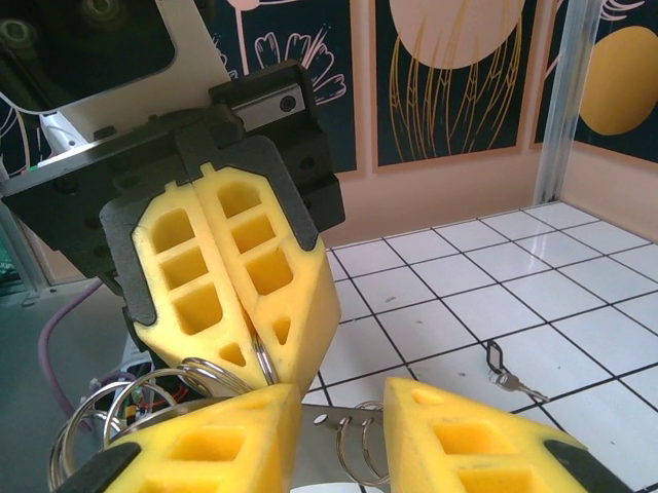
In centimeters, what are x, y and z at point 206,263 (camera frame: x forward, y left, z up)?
(10.3, 3.1, -0.3)

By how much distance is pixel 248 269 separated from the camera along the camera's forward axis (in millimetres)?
103

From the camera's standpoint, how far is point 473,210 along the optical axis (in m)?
0.871

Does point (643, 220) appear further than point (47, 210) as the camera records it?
Yes

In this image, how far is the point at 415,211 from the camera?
83.2cm

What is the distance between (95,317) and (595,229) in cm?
84.9

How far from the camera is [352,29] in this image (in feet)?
2.150

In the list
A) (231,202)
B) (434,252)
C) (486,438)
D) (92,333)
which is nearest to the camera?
(486,438)

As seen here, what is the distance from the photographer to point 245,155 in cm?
11.4

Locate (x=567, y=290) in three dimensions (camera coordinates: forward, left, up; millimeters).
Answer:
(575, -340, -56)

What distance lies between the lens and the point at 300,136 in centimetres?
15.1

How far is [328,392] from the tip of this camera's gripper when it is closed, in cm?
37.4

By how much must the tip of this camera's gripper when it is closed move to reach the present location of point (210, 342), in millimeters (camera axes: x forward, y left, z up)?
(2, 30, 13)

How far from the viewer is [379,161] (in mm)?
770

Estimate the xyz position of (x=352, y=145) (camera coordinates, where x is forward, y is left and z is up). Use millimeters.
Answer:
(742, -43, 193)

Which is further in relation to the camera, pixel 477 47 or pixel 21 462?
pixel 477 47

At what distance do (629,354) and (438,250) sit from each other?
0.310m

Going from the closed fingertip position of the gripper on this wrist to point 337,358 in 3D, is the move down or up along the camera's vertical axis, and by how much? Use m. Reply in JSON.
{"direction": "down", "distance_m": 0.096}

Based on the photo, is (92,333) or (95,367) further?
(92,333)

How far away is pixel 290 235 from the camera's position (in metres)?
0.105

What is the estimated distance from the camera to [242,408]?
0.249 ft

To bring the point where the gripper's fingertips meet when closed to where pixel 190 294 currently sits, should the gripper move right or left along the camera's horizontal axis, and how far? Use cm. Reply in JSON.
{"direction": "left", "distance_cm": 3.6}

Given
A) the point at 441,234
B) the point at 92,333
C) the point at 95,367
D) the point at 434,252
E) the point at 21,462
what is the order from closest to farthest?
the point at 21,462 → the point at 95,367 → the point at 92,333 → the point at 434,252 → the point at 441,234

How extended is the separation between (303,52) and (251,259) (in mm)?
635

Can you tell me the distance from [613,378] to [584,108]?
0.583m

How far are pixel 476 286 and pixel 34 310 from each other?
26.72 inches

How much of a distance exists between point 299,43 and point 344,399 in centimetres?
53.5
